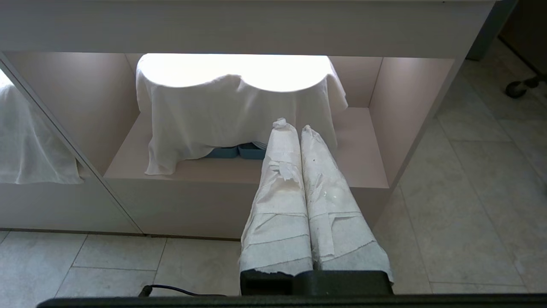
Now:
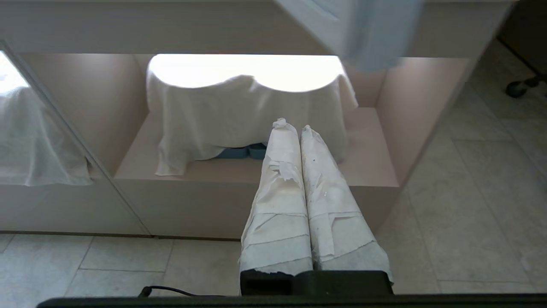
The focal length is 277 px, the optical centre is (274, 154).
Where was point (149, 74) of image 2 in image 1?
[138, 73]
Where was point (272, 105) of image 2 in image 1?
[259, 104]
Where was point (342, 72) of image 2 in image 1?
[331, 72]
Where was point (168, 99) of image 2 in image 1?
[156, 98]
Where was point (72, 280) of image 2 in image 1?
[64, 278]
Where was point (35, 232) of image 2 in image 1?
[29, 229]
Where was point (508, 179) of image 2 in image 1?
[505, 181]
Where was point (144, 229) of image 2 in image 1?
[137, 227]
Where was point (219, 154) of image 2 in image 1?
[208, 154]
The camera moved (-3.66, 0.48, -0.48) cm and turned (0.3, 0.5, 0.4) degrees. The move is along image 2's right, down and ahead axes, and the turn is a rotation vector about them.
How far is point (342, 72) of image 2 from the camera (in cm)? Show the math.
Same point in image 1: (331, 72)
Lens distortion: small
Without the rotation = (331, 72) rotated by (-0.3, -0.5, -0.4) degrees = (328, 73)
Parallax in x = 328 - 342 = -14 px
Pixels from centre = 328 - 274 = 54 px
Depth = (focal length * move right - pixels from centre * move ahead) / parallax = (277 * (-3.66) - 54 * (-0.48)) / (-14) = (-1013.82 - (-25.92)) / (-14) = -987.9 / (-14) = 70.6 cm
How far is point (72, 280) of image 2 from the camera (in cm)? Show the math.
Same point in image 1: (64, 278)
Lens distortion: small
Without the rotation = (64, 278) rotated by (-0.3, -0.5, -0.4) degrees = (61, 282)
Parallax in x = 61 - 72 = -11 px
Pixels from centre = 61 - 274 = -213 px
Depth = (focal length * move right - pixels from centre * move ahead) / parallax = (277 * (-3.66) - (-213) * (-0.48)) / (-11) = (-1013.82 - 102.24) / (-11) = -1116.06 / (-11) = 101.5 cm
